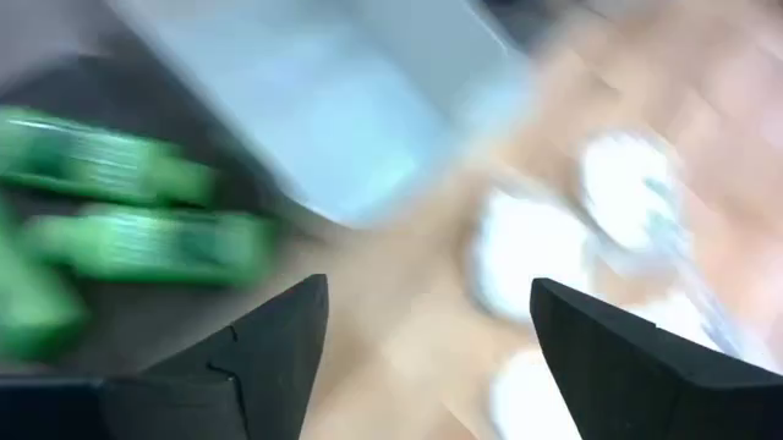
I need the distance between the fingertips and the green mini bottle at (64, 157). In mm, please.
189 millimeters
